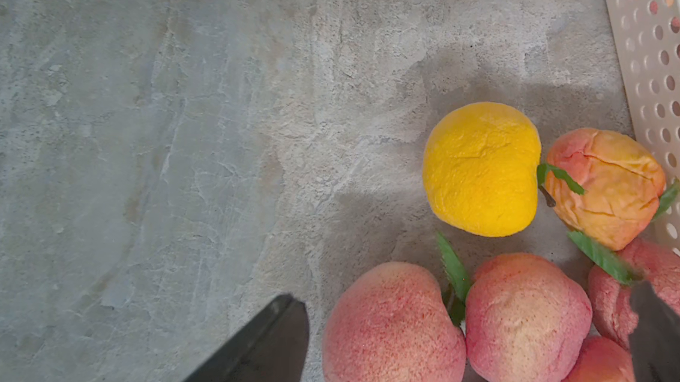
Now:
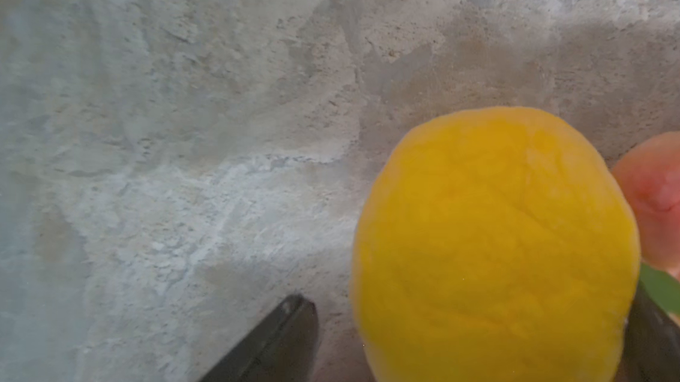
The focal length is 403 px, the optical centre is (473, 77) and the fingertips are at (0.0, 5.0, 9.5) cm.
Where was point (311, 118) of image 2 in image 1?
[402, 118]
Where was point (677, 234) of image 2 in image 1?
[576, 167]
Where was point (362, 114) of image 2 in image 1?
[427, 119]
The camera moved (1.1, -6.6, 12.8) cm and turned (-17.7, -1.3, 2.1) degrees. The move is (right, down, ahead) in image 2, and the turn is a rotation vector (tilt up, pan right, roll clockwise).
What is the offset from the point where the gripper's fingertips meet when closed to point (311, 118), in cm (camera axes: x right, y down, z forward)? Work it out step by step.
In image 1: (402, 118)
Lens distortion: small
Corrected for the turn = (402, 118) rotated by (17.7, 1.3, -2.1) degrees = (410, -5)
Parallax in y = -5 - 118 = -123 px
Pixels from centre = -5 - 77 = -82 px
Depth = (focal length * move down - pixels from centre * move ahead) / parallax = (403 * (-6.6) - (-82) * 12.8) / (-123) = (-2659.8 - (-1049.6)) / (-123) = -1610.2 / (-123) = 13.1 cm
Right of the camera = (x - centre x) * depth / focal length = (311 - 473) * 13.1 / 403 = -5.3 cm
Down from the camera = (y - centre y) * depth / focal length = (118 - 77) * 13.1 / 403 = 1.3 cm
Offset = (right, down, depth) - fingertips = (-5.3, 1.3, 13.1) - (0.0, 5.0, 9.5) = (-5.3, -3.7, 3.6) cm
Between the fingers? no
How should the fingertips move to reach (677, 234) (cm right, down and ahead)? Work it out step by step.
In image 1: (576, 167)
Lens distortion: small
Corrected for the turn = (576, 167) rotated by (17.7, 1.3, -2.1) degrees = (585, 37)
Parallax in y = 37 - 234 = -197 px
Pixels from centre = 37 - 77 = -40 px
Depth = (focal length * move down - pixels from centre * move ahead) / parallax = (403 * (-6.6) - (-40) * 12.8) / (-197) = (-2659.8 - (-512)) / (-197) = -2147.8 / (-197) = 10.9 cm
Right of the camera ≈ 5.5 cm
Down from the camera ≈ 4.0 cm
Offset = (right, down, depth) - fingertips = (5.5, 4.0, 10.9) - (0.0, 5.0, 9.5) = (5.5, -1.0, 1.4) cm
Between the fingers? no
